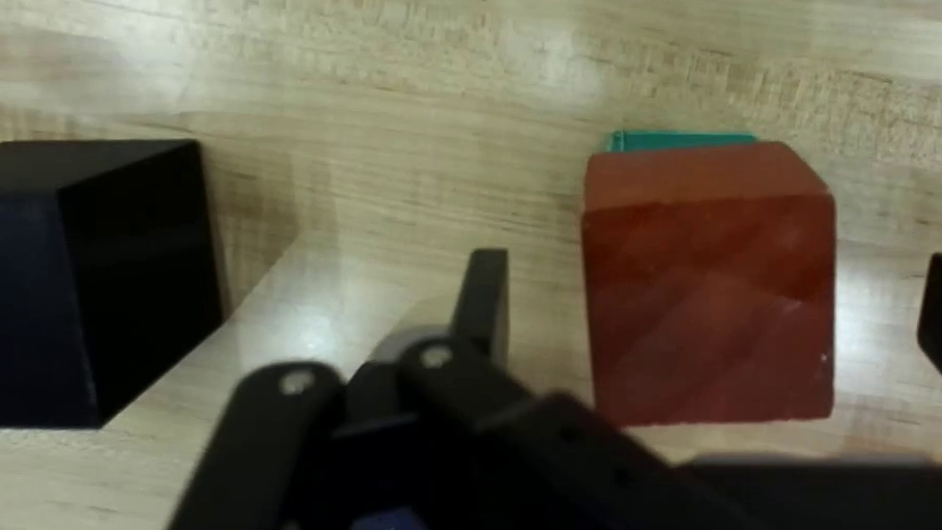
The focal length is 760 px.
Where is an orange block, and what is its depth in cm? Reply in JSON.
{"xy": [710, 309], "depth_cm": 14.5}
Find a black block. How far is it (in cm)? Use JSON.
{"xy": [17, 288], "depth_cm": 19.1}
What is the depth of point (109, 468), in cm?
28.3
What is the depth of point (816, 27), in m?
0.23
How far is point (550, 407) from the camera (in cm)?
9.5
